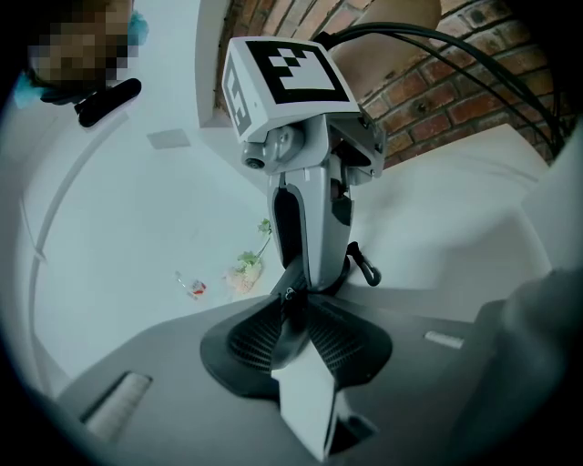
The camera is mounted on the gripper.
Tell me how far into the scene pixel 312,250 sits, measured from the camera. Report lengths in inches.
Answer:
~4.4 in
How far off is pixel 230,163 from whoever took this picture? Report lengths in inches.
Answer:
~23.6 in
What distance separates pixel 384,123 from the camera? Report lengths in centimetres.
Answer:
~28.7 cm
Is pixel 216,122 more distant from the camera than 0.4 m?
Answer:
Yes
